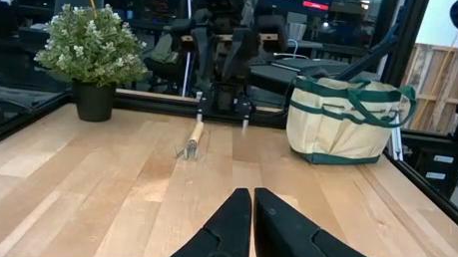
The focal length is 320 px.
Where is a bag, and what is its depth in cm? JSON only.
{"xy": [343, 113], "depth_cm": 56.3}
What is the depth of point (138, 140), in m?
0.610
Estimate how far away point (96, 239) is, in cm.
35.4
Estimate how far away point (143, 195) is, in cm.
44.4
